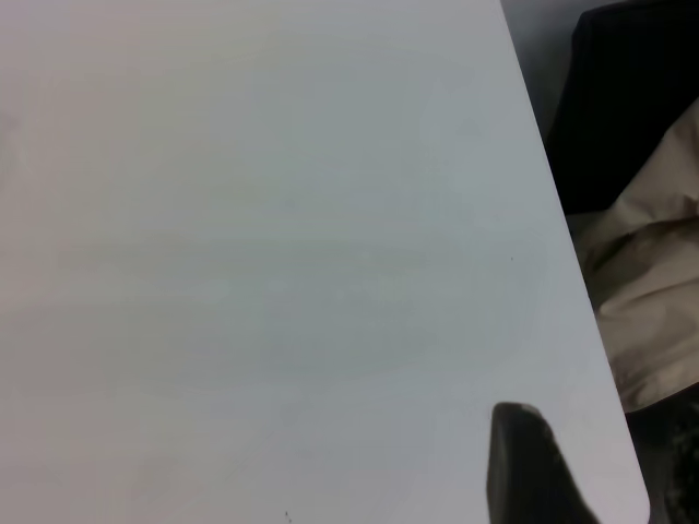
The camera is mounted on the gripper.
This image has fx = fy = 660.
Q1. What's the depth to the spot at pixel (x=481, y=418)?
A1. 18.5 inches

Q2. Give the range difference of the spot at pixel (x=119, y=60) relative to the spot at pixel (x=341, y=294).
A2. 3.4 inches

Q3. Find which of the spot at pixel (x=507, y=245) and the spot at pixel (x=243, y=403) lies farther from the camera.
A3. The spot at pixel (x=507, y=245)

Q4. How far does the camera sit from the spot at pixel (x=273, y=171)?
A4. 21.7 inches

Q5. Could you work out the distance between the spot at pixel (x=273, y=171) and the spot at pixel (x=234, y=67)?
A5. 4.8 inches

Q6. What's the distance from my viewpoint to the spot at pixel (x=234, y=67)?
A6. 23.8 inches

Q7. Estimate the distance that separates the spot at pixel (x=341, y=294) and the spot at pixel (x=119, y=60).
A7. 11.6 inches

